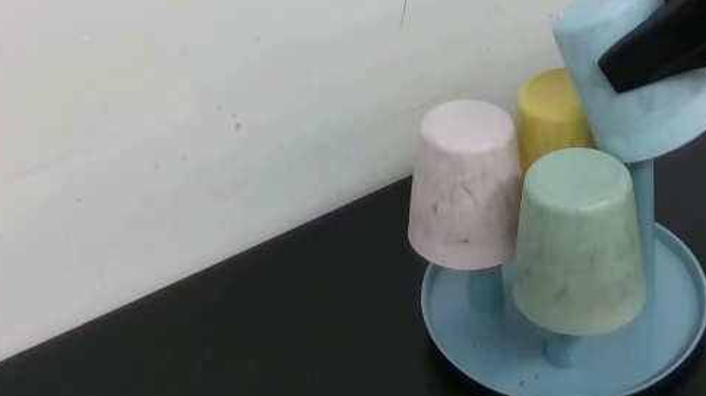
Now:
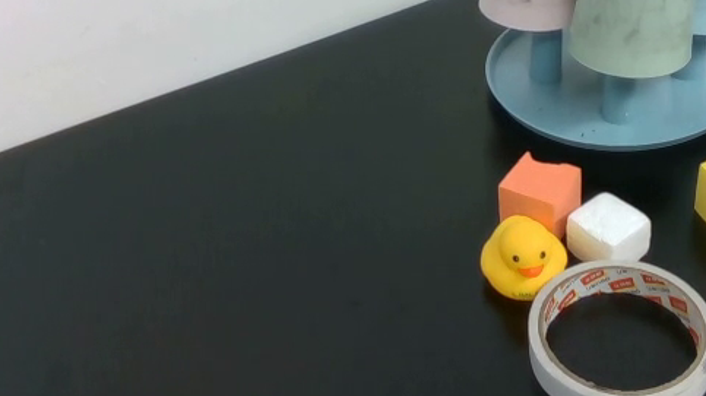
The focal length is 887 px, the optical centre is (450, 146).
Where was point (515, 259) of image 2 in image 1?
out of view
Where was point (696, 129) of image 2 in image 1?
[648, 377]
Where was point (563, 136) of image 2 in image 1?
[502, 390]
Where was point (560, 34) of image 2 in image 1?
[500, 268]
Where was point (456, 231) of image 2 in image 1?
out of view
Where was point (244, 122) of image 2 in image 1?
[153, 371]
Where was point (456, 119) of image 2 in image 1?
[388, 362]
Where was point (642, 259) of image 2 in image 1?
out of view
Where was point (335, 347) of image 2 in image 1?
out of view
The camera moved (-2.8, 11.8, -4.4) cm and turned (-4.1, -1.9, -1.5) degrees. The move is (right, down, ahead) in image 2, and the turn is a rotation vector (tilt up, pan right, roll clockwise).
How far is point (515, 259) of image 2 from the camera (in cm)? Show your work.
Match in image 1: out of view, so can't triangulate
Depth by eye ≈ 47.7 cm
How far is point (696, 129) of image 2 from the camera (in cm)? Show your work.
Match in image 1: (648, 377)
Lens distortion: small
Corrected for the turn = (648, 377) rotated by (4.1, 1.9, 1.5) degrees = (670, 317)
Disparity in y = 317 - 129 = 188 px
Pixels from centre = 317 - 146 = 171 px
Depth = (focal length × move down - pixels from centre × move ahead) / disparity = (887 × 11.8 - 171 × (-4.4)) / 188 = (10466.6 - (-752.4)) / 188 = 11219 / 188 = 59.7 cm
